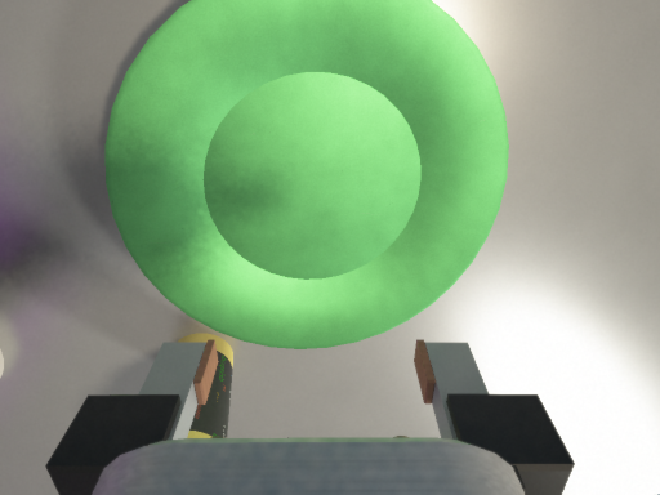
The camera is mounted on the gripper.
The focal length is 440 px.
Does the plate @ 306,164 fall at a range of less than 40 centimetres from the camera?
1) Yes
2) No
1
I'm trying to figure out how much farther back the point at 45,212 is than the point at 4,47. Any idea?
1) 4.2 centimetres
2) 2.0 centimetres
1
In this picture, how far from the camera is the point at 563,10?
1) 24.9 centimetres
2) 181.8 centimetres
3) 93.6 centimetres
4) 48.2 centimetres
1
